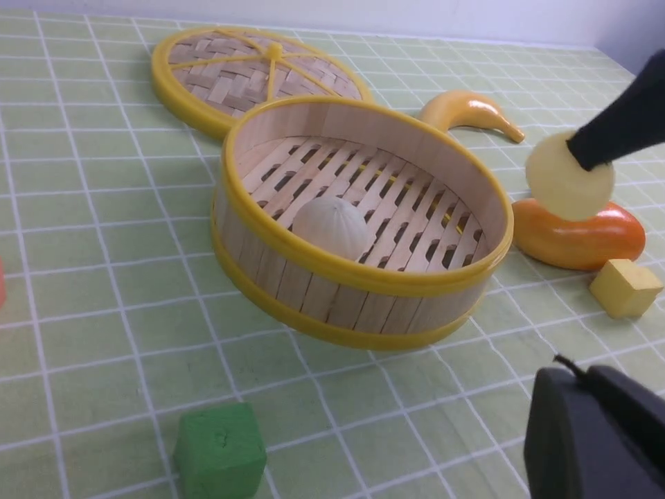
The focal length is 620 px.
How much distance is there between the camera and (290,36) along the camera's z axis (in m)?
0.75

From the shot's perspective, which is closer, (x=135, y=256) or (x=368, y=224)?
(x=135, y=256)

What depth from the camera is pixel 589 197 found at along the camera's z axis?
42.1cm

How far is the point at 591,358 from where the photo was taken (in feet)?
1.53

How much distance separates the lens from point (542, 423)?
0.356 feet

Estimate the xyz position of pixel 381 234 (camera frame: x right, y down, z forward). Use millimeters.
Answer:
(36, -11, 466)

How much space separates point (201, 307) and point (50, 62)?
309mm

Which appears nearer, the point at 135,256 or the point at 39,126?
the point at 135,256

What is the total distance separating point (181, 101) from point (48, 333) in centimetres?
25.8

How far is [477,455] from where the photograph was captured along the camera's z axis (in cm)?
36.9

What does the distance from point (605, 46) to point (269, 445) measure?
1.02m

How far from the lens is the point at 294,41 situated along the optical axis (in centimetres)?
67.9

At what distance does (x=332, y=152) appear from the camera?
1.742 ft

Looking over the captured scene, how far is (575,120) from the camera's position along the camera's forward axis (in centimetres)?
81.3

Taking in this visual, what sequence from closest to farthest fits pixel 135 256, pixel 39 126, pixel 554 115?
pixel 135 256 → pixel 39 126 → pixel 554 115

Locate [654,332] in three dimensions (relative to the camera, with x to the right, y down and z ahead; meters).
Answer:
(0.263, 0.068, 0.512)

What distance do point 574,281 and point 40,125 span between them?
0.45m

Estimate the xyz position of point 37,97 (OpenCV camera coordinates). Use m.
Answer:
(-0.240, -0.124, 0.515)

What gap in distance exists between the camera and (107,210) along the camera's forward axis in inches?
17.30

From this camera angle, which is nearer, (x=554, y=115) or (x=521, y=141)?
(x=521, y=141)

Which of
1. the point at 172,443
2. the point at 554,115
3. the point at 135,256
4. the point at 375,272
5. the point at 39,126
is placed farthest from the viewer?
the point at 554,115

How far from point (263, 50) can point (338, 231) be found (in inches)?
11.46

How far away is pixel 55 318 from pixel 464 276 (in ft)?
0.81
